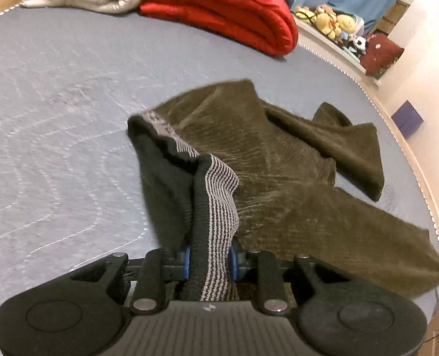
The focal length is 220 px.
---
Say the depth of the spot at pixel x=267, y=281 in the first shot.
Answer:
7.5 cm
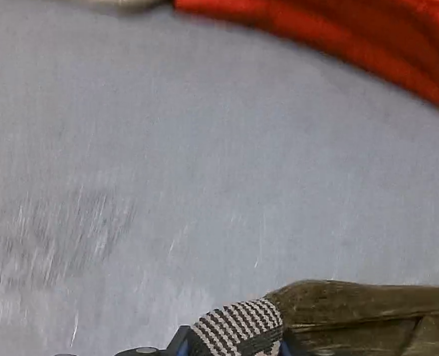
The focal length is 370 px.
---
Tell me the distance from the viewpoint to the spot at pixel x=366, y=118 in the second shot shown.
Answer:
41.7 cm
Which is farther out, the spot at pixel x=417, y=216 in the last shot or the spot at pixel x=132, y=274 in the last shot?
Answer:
the spot at pixel x=417, y=216 in the last shot
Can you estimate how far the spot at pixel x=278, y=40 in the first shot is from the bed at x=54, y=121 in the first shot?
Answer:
69.0 cm
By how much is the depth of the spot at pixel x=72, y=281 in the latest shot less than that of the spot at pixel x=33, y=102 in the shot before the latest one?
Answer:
4.9 cm
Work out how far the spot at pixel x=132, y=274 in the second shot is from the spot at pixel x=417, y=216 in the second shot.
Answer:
25.2 cm
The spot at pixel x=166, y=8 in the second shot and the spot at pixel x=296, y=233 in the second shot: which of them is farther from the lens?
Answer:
the spot at pixel x=166, y=8 in the second shot
